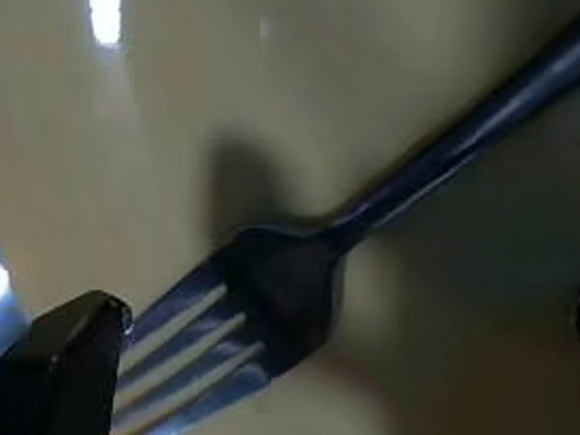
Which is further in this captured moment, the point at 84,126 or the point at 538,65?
the point at 84,126

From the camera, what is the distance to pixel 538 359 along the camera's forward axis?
0.109 metres

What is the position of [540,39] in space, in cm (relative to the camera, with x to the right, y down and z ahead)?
(2.9, -2.1, 10.0)

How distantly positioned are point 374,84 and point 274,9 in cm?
1.7

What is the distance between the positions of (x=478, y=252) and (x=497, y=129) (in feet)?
0.057

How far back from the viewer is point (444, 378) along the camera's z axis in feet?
0.376

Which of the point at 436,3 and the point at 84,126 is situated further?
the point at 84,126

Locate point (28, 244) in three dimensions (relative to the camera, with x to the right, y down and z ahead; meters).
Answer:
(-0.048, 0.005, 0.160)

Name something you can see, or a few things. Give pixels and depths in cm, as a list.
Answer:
- fork (293, 278): 11.8 cm

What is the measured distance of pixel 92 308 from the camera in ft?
0.317

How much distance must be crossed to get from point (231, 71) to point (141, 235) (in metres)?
0.034

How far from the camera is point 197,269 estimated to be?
0.407 feet

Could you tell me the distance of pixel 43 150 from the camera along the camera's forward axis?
0.158m

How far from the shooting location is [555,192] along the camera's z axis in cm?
10.4

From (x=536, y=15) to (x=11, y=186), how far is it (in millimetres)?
104

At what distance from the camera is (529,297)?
11.0 centimetres

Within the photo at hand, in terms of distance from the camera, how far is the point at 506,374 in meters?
0.110
